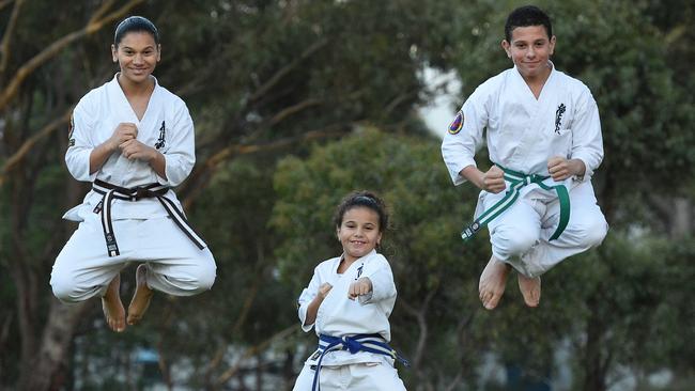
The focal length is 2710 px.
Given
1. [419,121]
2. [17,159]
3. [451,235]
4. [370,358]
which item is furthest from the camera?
[419,121]

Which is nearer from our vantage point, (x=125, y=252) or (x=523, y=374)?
(x=125, y=252)

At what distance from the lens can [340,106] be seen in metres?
47.2

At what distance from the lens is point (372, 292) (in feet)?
53.6

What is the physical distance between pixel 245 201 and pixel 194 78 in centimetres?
356

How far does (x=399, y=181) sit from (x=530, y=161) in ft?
54.4

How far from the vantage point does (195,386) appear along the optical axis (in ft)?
178

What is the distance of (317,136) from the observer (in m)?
46.4

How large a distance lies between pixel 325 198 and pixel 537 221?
56.8 feet

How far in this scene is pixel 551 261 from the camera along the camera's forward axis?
17609mm

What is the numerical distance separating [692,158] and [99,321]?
20733mm

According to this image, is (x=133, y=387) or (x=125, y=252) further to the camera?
(x=133, y=387)

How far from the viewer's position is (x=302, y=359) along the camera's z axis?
50594mm

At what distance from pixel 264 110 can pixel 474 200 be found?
1567 cm

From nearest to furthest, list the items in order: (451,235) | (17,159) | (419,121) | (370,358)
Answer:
(370,358)
(451,235)
(17,159)
(419,121)

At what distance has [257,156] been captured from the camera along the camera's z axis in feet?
164

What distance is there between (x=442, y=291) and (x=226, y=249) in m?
13.5

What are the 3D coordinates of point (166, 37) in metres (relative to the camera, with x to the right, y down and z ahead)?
(-2.92, -2.54, 43.75)

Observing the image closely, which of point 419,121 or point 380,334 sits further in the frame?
point 419,121

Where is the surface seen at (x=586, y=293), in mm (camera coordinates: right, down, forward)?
(3134, 1283, 35562)

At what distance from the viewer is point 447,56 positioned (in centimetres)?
4512

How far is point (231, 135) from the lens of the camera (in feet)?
155

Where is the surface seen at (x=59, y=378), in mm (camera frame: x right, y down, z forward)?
(-4961, 3157, 46687)
